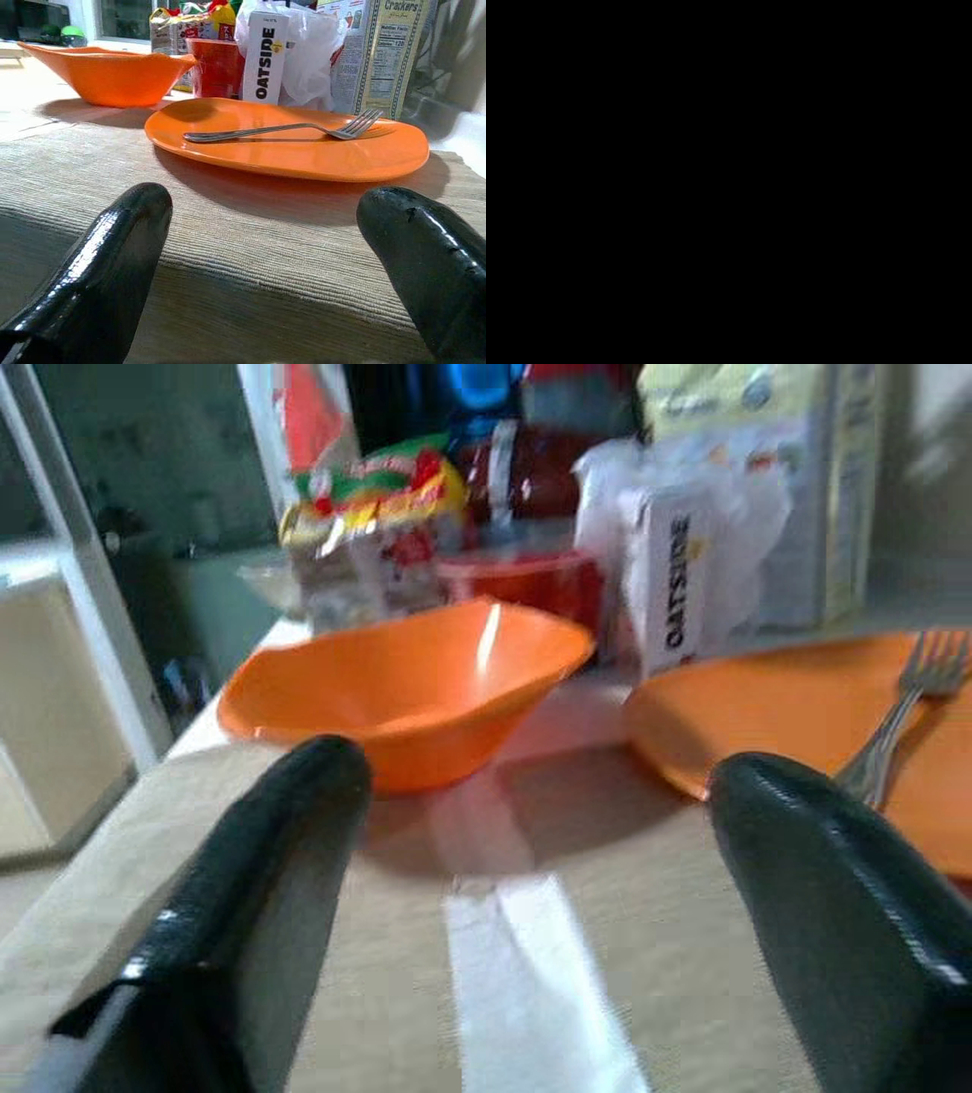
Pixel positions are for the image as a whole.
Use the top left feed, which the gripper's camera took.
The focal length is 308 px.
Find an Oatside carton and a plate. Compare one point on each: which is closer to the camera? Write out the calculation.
Oatside carton: at (264, 57), depth ≈ 37.7 cm
Plate: at (303, 149), depth ≈ 24.4 cm
Comparison: 24.4 < 37.7
Answer: plate
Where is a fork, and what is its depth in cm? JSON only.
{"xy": [346, 132], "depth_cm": 28.5}
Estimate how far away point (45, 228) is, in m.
0.126
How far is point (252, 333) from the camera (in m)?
0.110
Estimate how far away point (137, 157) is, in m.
0.207
